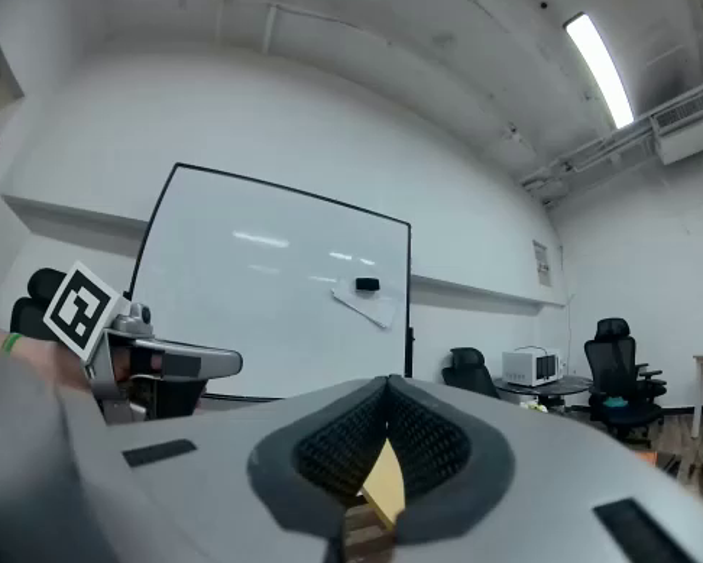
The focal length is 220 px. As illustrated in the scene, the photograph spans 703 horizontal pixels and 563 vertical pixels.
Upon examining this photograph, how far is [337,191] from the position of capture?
3.975 feet

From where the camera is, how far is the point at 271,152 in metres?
1.12

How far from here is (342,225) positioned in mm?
1001

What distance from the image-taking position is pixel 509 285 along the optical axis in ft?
5.32

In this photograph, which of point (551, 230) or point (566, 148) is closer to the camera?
point (566, 148)

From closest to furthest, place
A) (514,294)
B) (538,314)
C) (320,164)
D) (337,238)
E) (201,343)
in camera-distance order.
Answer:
(201,343)
(337,238)
(320,164)
(514,294)
(538,314)

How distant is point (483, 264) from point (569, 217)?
7.301ft

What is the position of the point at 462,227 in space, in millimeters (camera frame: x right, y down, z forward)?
(859, -420, 1533)

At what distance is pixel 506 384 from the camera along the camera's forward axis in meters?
1.31

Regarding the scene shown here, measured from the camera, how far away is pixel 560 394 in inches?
35.24

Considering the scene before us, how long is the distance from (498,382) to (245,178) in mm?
2077

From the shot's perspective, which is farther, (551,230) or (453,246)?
(551,230)

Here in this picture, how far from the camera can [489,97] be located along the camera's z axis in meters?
1.42

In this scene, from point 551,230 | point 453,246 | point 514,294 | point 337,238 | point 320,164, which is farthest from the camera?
point 551,230

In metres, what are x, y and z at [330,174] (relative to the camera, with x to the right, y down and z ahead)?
(-0.139, -0.629, 1.220)

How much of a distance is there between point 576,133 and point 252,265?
334.3 cm

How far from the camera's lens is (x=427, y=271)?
1.32 meters

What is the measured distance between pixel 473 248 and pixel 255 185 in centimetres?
153.8

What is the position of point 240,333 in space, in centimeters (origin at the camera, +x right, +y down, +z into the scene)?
(-41.0, 19.2, 78.1)

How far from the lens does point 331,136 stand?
127.3cm

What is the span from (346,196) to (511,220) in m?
1.82

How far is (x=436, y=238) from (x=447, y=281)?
313 millimetres

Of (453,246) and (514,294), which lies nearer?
(453,246)
